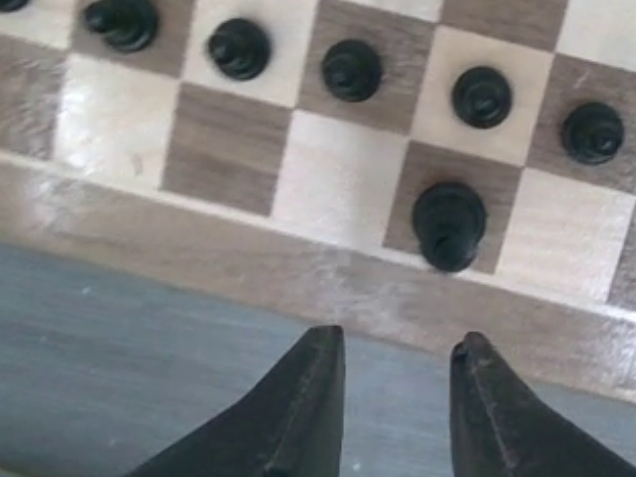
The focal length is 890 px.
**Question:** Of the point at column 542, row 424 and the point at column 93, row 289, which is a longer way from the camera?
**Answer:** the point at column 93, row 289

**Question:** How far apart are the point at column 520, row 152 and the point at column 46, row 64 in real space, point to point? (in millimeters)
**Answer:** 126mm

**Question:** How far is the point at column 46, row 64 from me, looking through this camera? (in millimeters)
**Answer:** 240mm

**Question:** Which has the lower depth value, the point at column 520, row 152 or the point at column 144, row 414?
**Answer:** the point at column 520, row 152

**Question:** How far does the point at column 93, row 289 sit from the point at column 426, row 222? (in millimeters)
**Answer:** 111mm

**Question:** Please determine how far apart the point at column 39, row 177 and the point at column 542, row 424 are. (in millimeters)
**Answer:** 183mm

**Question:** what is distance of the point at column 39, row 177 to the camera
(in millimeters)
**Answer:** 246mm

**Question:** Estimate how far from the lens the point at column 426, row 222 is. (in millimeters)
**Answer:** 225mm

